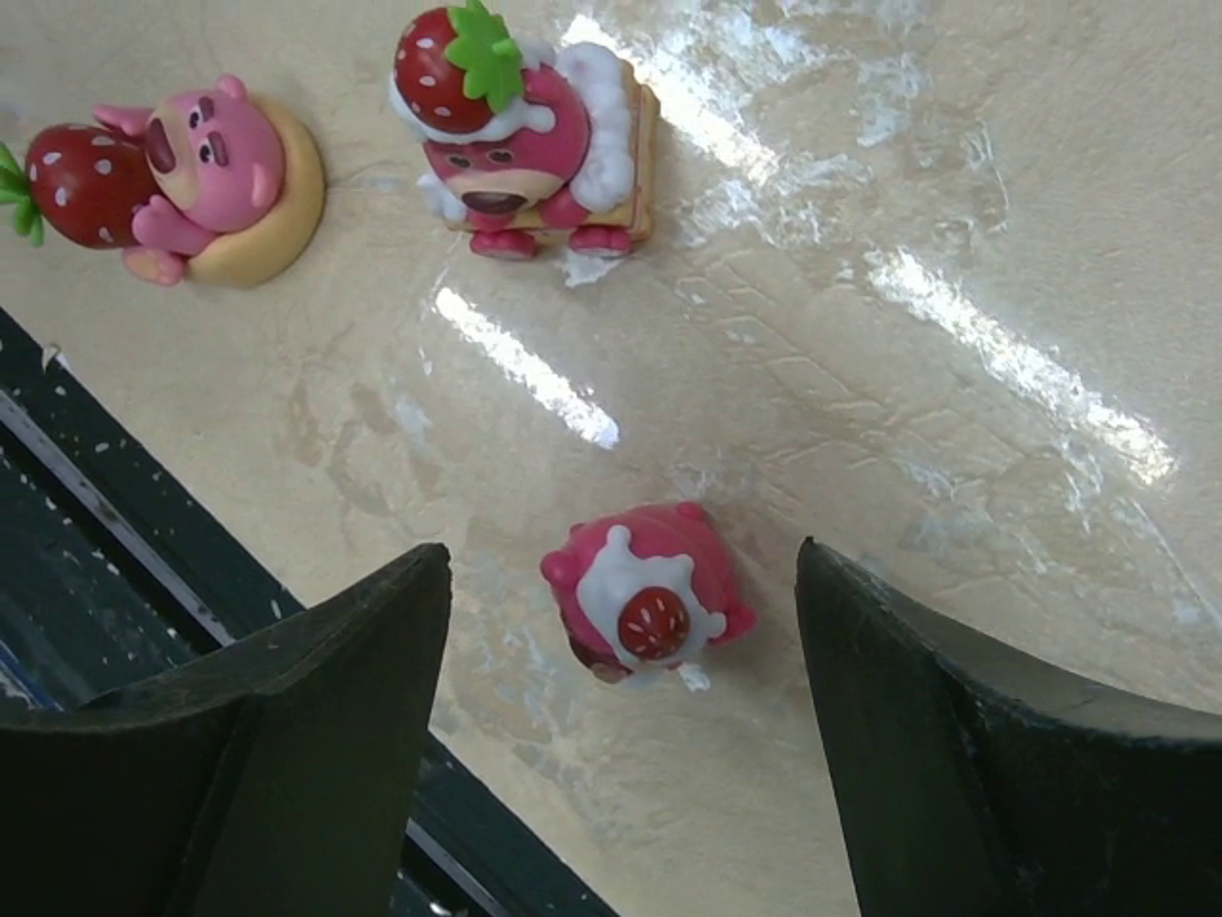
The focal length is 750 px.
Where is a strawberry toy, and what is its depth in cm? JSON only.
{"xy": [83, 182], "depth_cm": 18.4}
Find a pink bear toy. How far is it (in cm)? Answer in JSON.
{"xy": [214, 151], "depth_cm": 18.9}
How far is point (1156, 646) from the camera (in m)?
0.168
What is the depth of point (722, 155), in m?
0.186
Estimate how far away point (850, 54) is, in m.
0.175
